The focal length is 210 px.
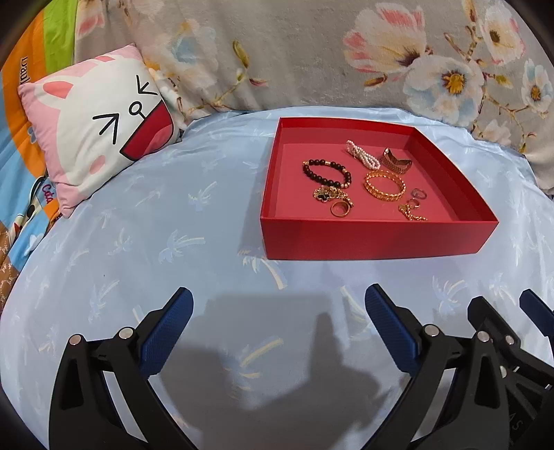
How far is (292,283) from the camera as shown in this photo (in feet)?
0.54

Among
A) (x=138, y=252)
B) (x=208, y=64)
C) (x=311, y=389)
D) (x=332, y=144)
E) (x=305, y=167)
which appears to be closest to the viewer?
(x=311, y=389)

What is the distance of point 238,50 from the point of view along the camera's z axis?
335 mm

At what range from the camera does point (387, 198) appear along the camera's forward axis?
22.7 centimetres

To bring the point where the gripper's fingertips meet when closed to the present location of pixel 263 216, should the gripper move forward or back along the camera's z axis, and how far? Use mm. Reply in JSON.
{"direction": "forward", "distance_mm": 20}

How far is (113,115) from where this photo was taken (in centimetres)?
29.2

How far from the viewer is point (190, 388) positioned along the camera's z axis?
0.341 ft

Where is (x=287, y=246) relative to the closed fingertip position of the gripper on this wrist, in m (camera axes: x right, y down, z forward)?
(0.008, -0.017, 0.038)

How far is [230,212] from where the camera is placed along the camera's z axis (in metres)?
0.23

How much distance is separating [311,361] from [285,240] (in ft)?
0.30

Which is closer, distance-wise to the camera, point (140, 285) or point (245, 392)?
point (245, 392)

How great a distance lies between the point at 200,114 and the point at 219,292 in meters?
0.49

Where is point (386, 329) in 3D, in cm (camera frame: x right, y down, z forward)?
(5.0, 4.8, 8.0)

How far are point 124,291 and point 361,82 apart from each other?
20.88 inches

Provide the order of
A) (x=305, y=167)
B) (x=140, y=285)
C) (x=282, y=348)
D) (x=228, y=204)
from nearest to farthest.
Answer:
(x=282, y=348), (x=140, y=285), (x=228, y=204), (x=305, y=167)

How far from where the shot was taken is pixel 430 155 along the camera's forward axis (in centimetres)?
25.5

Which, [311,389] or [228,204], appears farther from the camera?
[228,204]

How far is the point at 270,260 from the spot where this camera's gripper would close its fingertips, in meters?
0.05

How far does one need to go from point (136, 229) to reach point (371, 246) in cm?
25.7

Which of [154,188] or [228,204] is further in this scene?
[154,188]

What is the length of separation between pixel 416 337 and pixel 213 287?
0.490ft

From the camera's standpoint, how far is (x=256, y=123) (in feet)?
1.27

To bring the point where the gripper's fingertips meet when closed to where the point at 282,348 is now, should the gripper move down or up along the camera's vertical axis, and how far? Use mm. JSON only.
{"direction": "down", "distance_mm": 49}

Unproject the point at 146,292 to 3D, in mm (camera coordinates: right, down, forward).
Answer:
(-118, 61, 160)

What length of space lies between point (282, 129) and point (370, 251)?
0.818 feet

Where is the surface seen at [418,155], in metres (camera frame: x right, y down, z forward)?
(0.239, -0.118, 0.291)

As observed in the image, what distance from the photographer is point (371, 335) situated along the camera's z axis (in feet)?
0.41
